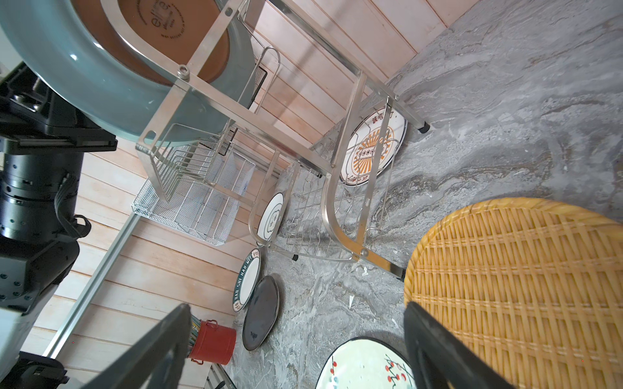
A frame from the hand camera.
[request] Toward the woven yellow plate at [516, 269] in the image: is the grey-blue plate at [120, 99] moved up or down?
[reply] down
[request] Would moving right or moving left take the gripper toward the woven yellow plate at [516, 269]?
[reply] right
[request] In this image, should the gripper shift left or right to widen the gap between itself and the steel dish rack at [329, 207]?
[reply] left
